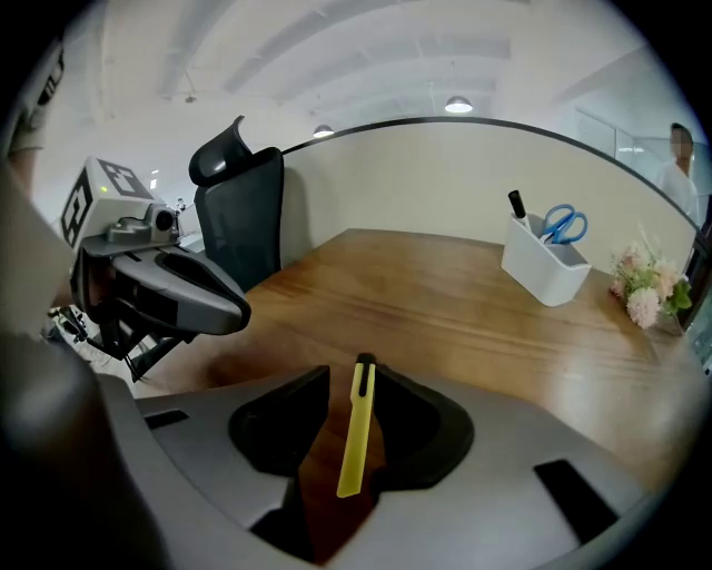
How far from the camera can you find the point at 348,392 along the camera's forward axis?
0.115 m

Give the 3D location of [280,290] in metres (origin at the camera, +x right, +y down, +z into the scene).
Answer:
(-0.110, 0.009, 0.248)

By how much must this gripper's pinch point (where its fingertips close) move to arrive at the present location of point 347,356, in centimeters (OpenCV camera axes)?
(0.3, 1.0, 3.4)

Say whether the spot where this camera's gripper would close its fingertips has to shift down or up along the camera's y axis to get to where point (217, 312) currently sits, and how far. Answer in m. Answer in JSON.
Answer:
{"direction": "up", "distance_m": 0.035}

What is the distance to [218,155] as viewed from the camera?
1.267ft

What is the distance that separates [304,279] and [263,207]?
13.32 inches

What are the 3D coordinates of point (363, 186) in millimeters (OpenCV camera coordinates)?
(28, -248, 393)

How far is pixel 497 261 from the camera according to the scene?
23.8cm

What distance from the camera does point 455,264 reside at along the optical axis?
24.4 cm

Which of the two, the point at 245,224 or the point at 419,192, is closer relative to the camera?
the point at 419,192

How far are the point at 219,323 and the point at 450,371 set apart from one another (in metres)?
0.170

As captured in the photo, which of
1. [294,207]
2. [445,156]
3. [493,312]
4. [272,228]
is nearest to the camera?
[493,312]

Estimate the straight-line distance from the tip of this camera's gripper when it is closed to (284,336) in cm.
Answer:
9.0

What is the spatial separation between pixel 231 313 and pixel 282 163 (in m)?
0.446

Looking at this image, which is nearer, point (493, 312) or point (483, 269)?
point (493, 312)

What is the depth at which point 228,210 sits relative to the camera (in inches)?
19.71

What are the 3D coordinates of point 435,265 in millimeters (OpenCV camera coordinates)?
(131, -29, 248)

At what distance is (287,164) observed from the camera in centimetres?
45.5

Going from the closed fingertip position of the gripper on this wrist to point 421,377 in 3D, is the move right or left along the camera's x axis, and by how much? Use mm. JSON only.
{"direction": "right", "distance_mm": 42}

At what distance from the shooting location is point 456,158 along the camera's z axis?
0.266 m

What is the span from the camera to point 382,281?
0.232 metres

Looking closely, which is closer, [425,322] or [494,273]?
[425,322]

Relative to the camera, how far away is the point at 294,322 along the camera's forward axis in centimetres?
18.6

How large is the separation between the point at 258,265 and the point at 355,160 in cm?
43.4

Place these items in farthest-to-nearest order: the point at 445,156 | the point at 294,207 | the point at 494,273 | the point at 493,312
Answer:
the point at 294,207 → the point at 445,156 → the point at 494,273 → the point at 493,312

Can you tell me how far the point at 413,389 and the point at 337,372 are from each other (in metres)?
0.078

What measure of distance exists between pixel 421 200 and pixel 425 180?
0.046 m
